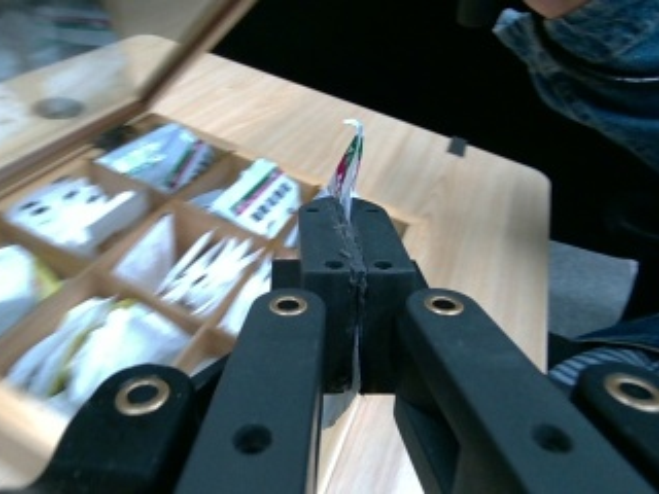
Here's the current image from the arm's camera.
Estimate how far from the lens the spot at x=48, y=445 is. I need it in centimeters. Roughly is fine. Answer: 16
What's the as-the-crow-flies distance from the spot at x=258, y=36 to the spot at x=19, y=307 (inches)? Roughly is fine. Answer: 28
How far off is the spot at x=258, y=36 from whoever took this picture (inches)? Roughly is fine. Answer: 32
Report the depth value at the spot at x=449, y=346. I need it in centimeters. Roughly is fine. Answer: 7
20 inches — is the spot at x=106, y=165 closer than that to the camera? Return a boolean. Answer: true
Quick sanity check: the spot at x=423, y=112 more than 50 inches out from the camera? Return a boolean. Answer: false
